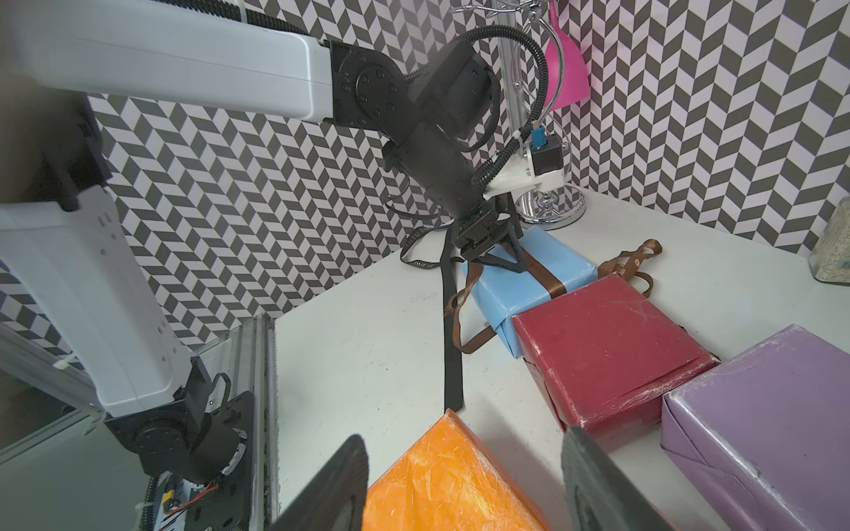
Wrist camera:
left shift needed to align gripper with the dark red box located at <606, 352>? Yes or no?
no
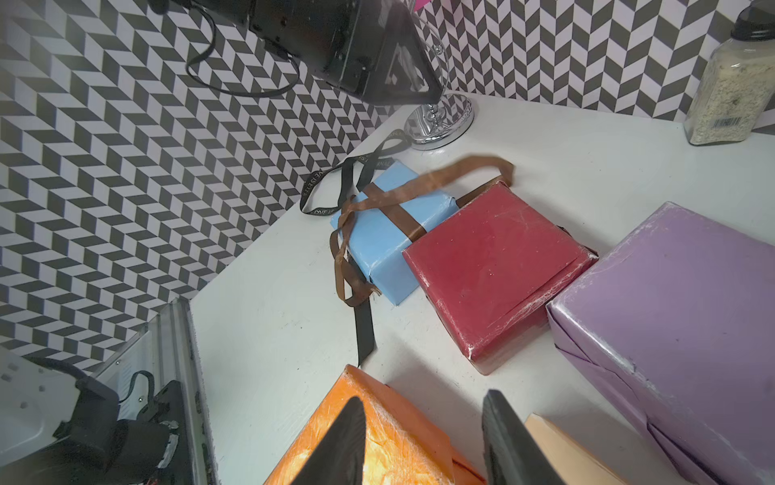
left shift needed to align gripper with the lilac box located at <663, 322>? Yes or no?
no
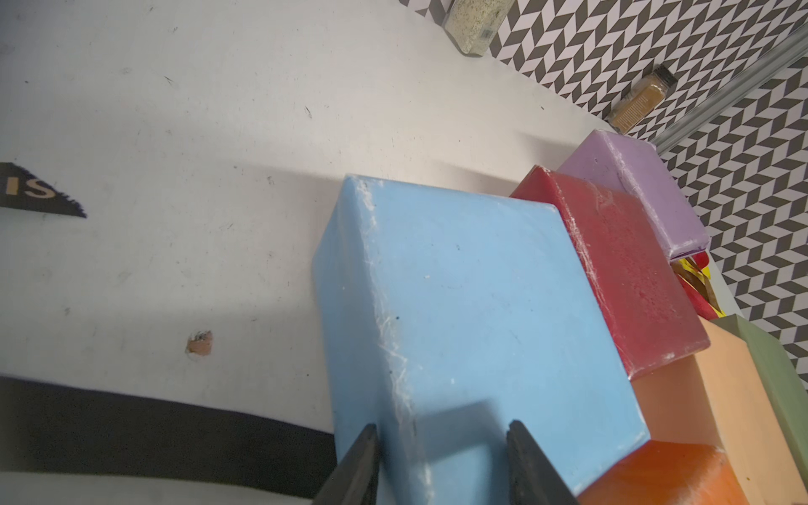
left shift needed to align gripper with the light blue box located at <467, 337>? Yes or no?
no
